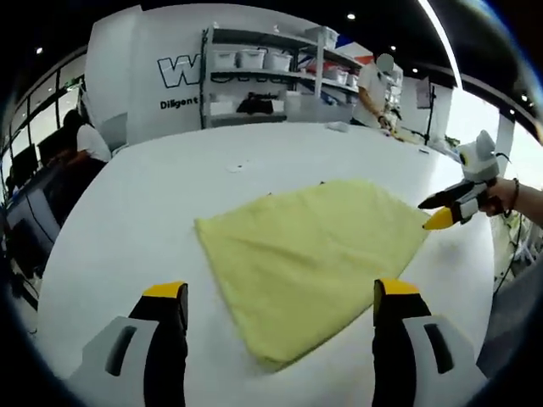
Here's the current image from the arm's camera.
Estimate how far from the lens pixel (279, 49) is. 83.8 inches.
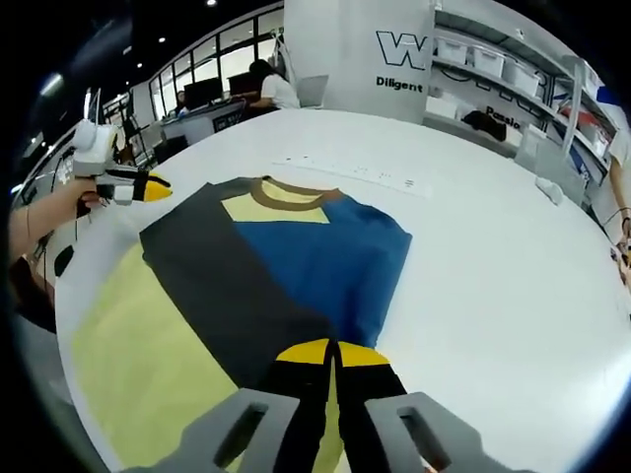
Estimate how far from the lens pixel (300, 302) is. 6.5 inches.
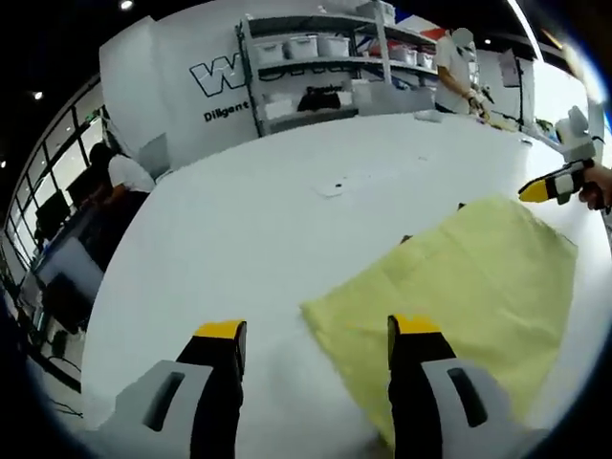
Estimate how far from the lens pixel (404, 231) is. 8.5 inches.
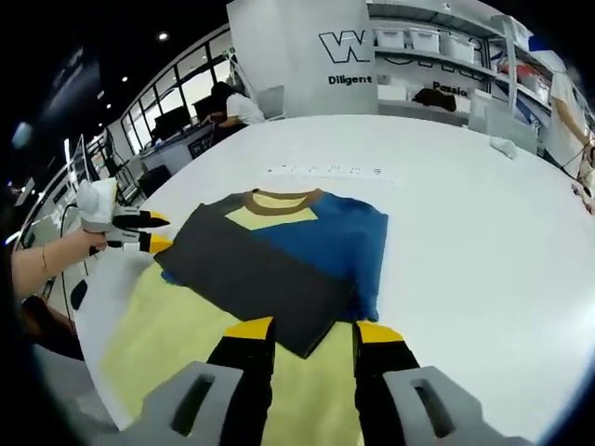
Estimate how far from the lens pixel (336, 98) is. 79.2 inches.
